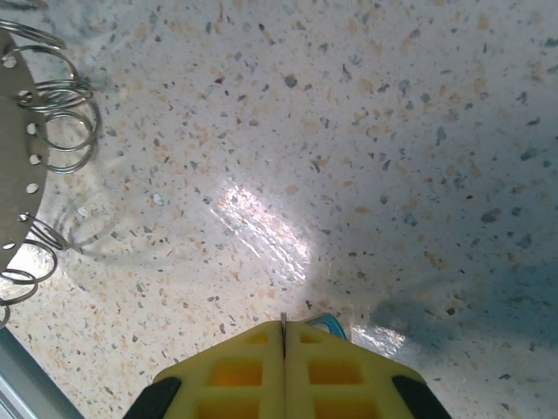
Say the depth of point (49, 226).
Looks like 14.8 cm.
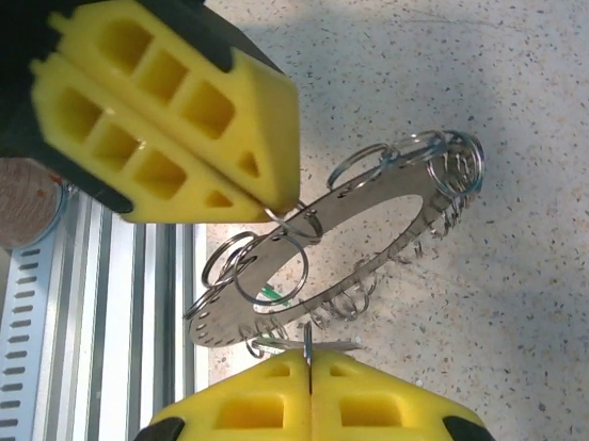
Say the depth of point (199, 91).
Looks like 9.4 cm.
